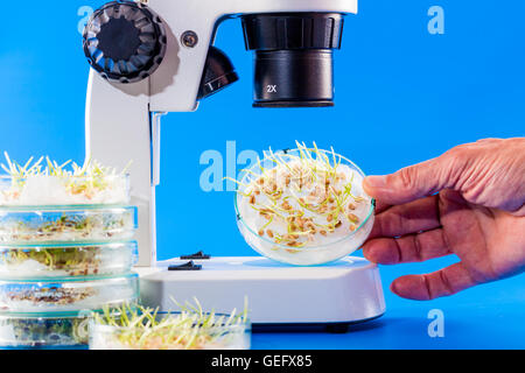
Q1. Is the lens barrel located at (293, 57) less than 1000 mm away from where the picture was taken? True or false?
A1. True.

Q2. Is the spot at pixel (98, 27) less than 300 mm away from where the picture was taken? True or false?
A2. False.

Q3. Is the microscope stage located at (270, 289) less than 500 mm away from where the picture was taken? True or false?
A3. False.

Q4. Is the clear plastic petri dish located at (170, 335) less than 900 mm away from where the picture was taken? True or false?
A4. True.

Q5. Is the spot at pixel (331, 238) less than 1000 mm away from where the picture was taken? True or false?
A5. True.

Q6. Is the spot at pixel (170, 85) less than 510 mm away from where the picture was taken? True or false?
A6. False.

